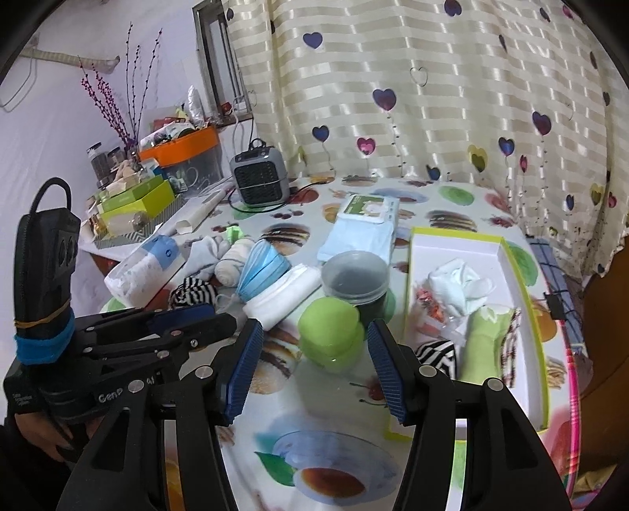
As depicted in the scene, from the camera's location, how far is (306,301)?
0.299 meters

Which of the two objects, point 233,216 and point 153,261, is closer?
point 153,261

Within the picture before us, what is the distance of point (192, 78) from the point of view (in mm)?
591

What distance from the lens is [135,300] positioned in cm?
30.9

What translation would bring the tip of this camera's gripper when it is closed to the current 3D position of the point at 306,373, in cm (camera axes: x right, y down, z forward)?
(-0.8, 7.2, 9.3)

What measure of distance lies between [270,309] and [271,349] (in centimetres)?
4.7

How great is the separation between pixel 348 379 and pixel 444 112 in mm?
609

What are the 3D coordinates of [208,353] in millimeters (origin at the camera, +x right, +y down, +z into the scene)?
(-122, 106, 251)

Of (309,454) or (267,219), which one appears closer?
(309,454)

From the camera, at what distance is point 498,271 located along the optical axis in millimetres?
272

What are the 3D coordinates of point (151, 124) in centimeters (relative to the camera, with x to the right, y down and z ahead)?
(-56.6, -49.1, 60.3)

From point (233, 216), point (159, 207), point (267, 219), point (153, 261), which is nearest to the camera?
point (153, 261)

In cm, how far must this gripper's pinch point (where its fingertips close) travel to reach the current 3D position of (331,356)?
7.3

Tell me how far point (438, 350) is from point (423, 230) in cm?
19.2

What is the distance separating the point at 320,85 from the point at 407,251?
483mm

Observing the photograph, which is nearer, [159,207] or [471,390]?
[471,390]

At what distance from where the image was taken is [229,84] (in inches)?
26.85

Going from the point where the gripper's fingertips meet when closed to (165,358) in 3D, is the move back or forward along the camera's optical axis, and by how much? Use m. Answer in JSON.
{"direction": "back", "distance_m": 0.032}

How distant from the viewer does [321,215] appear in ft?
1.528

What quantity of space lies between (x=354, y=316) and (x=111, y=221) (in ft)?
2.381

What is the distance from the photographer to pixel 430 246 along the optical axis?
13.05 inches

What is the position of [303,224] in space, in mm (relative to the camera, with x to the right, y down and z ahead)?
(-18, -74, 448)

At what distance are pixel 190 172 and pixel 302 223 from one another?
1.733ft

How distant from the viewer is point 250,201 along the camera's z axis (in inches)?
20.63

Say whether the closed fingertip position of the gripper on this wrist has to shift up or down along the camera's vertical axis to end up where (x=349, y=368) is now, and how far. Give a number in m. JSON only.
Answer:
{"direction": "down", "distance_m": 0.066}

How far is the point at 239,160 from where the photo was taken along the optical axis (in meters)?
0.460

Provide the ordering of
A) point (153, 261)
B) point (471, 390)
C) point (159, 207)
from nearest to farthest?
point (471, 390) < point (153, 261) < point (159, 207)
